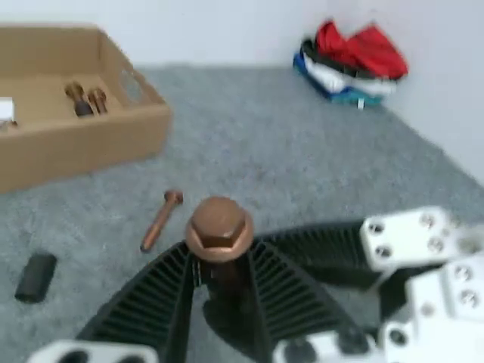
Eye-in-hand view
(1) What's the actual width across the copper bolt seen at (220, 225)? Reply in plain English.
Solution: It's about 2.2 cm across.
(2) How far is the copper bolt seen at (220, 225) from me, looking through this camera? Reply in plain English.
Solution: The copper bolt seen at (220, 225) sits about 10.9 cm away.
